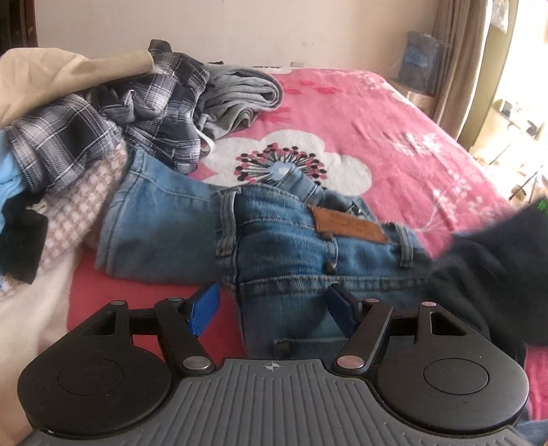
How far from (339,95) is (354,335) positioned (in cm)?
60.9

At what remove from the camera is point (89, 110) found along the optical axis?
0.156 m

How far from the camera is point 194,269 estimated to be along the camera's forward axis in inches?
8.55

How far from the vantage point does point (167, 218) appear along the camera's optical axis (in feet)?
0.790

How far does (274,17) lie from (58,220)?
1575mm

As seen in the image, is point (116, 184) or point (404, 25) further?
point (404, 25)

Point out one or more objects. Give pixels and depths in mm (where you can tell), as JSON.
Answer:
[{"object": "plaid shirt", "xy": [109, 130], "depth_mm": 176}, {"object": "curtain", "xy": [461, 67], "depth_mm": 1176}, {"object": "checked cloth", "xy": [82, 210], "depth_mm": 182}, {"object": "beige garment", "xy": [46, 77]}, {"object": "pink flowered blanket", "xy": [376, 119], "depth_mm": 481}]

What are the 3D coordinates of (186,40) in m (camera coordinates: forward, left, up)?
(1.198, 0.511, 1.069)

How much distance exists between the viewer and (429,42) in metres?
1.155

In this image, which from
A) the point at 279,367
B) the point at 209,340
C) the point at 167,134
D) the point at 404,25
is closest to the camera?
the point at 279,367

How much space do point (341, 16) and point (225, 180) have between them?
5.139 feet

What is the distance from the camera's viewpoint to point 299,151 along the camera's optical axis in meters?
0.369

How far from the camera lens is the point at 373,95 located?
60.4 centimetres

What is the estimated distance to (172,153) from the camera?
0.260 metres

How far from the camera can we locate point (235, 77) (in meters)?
0.386

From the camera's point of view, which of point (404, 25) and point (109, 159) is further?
point (404, 25)

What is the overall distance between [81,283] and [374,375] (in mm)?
251

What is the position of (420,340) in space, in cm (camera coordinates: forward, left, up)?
(6.6, -4.5, -3.6)
